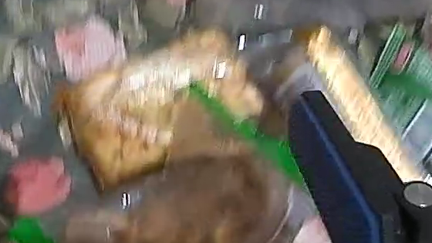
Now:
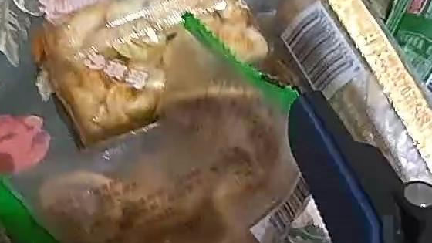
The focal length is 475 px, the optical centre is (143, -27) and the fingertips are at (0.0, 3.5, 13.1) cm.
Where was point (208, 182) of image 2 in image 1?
[208, 222]
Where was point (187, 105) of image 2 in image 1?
[192, 160]
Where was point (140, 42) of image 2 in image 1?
[151, 103]
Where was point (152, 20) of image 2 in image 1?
[162, 82]
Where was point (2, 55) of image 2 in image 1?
[27, 106]
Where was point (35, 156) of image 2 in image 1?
[58, 196]
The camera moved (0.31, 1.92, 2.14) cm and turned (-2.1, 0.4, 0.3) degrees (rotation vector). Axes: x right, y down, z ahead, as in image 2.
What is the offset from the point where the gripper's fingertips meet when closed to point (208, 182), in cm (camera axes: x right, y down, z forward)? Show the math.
Same point in image 1: (208, 222)
Lens distortion: too large to triangulate
Depth ~ 12.1 cm
Right of the camera ~ 1.8 cm
Down from the camera ~ 5.8 cm
From the fingertips = (right, down, depth) - fingertips = (1.8, 5.8, 12.1) - (0.0, 3.5, 13.1) = (1.8, 2.3, -1.0) cm
Is that point where the fingertips would close? no
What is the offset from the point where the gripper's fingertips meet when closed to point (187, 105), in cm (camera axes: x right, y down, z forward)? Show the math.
Same point in image 1: (192, 160)
Lens distortion: too large to triangulate
Depth ~ 14.0 cm
Right of the camera = (x - centre x) * depth / focal length = (187 - 143) * 14.0 / 475 = 1.3 cm
Down from the camera = (y - centre y) * depth / focal length = (105 - (-27)) * 14.0 / 475 = 3.9 cm
From the fingertips = (right, down, depth) - fingertips = (1.3, 3.9, 14.0) - (0.0, 3.5, 13.1) = (1.3, 0.4, 0.9) cm
Is that point where the fingertips would close? maybe
